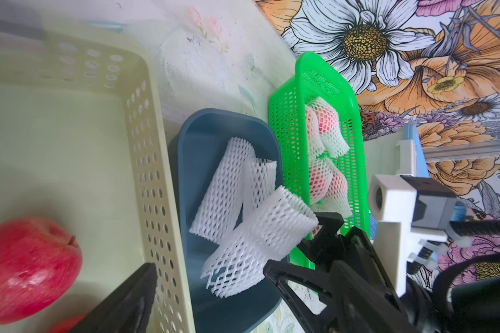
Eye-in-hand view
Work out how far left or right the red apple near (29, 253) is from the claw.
Left: 5.5 in.
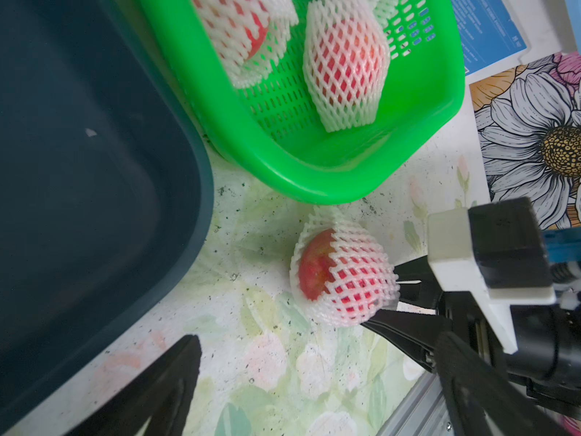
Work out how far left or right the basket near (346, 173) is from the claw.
Right: 0.5 in.
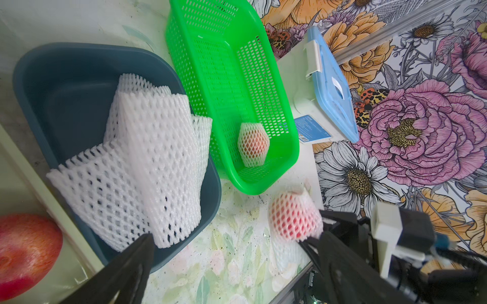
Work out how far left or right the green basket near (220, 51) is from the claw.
Left: 1.8 in.
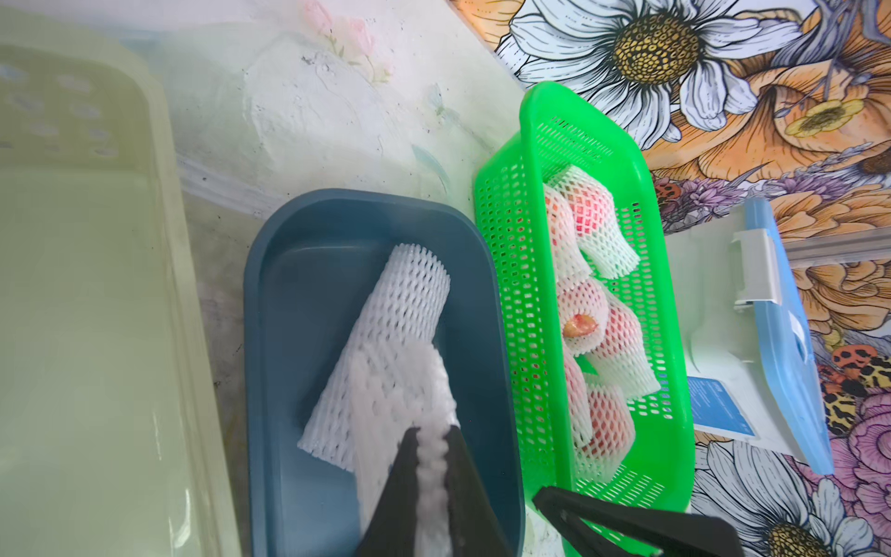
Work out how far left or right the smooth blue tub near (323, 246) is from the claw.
Left: 3.1 in.
